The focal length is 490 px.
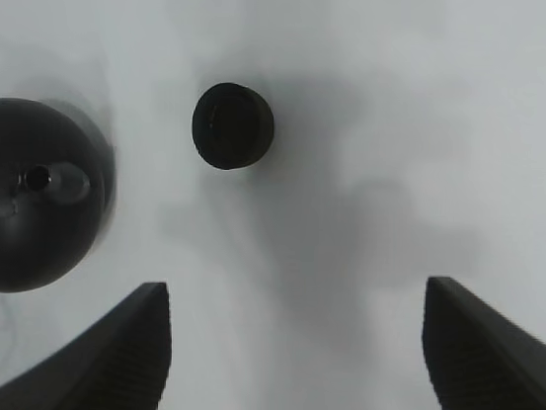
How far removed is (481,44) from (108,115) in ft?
0.851

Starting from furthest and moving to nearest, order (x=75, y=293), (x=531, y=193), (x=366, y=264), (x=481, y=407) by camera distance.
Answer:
(x=75, y=293), (x=366, y=264), (x=531, y=193), (x=481, y=407)

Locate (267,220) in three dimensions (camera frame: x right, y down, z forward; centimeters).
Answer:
(-0.4, 1.0, 31.4)

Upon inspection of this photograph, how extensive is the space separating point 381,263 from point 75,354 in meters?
0.216

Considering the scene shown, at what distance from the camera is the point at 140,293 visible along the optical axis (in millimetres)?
110

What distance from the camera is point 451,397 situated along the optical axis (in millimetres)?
104

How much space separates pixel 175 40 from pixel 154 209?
11.9cm

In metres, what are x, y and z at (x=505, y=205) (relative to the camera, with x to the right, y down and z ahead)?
(0.116, 0.000, 0.247)

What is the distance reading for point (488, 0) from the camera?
0.243 m

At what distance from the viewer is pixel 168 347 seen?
0.120m

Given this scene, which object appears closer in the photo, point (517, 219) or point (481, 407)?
point (481, 407)

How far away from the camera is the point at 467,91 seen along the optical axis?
0.252 meters

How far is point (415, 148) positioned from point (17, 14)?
0.343 m

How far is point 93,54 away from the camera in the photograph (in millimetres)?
370

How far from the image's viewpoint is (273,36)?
0.985 feet

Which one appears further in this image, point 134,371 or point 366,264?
point 366,264

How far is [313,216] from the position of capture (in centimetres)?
29.9

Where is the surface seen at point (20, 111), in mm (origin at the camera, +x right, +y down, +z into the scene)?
(-163, -61, 323)

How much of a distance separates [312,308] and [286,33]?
168 mm

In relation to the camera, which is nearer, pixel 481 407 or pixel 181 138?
pixel 481 407

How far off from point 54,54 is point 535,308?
1.226ft

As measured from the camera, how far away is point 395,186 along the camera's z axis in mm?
273

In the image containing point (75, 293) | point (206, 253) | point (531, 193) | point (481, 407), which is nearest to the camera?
point (481, 407)
